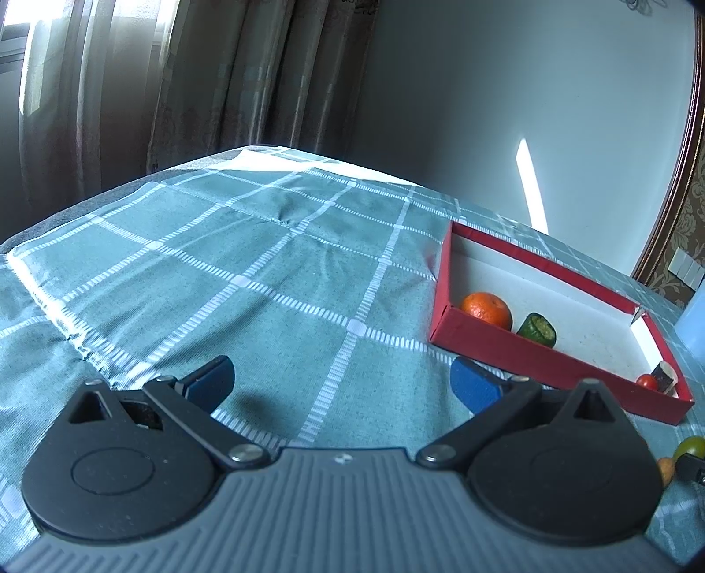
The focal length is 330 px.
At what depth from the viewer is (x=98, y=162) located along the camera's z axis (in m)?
0.53

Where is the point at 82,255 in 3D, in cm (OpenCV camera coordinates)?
(-21.4, -2.0, 20.7)

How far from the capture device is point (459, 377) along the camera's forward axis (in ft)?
0.42

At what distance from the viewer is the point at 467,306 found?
8.94 inches

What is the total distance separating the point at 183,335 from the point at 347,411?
103 mm

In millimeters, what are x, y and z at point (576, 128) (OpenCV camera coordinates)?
(793, -511, 815)

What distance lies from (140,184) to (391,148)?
1.04 m

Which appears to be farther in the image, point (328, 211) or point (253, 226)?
point (328, 211)

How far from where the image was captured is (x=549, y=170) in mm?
929

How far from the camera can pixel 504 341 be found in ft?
0.66

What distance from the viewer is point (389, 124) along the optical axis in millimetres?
1169

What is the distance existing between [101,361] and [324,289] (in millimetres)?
167

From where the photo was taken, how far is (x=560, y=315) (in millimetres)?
304

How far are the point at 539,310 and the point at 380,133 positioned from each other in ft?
3.56

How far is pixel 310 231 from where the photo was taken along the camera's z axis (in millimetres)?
332

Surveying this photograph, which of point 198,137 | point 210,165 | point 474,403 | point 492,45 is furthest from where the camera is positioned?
point 492,45

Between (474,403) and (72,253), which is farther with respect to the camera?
(72,253)
